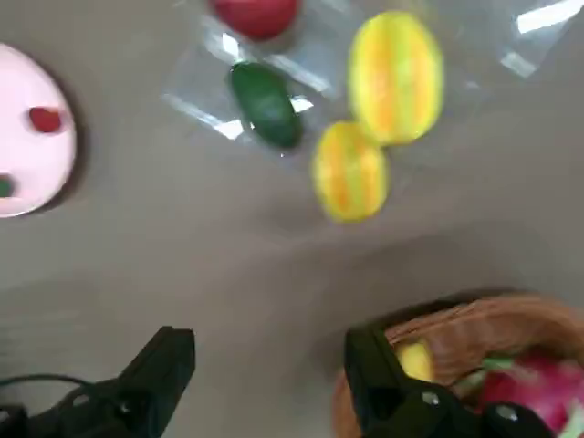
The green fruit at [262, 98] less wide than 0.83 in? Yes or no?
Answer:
No
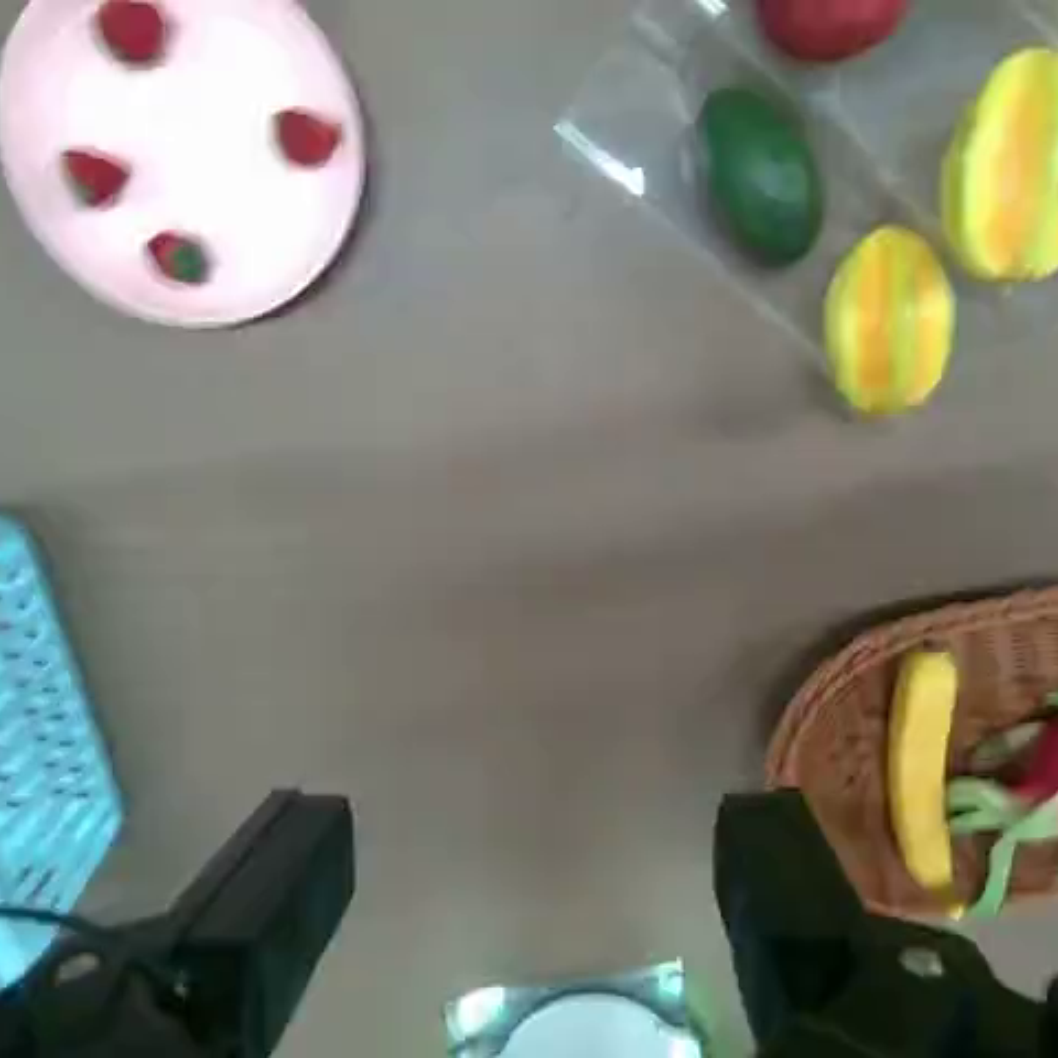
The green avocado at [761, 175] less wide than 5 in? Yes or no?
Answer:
Yes
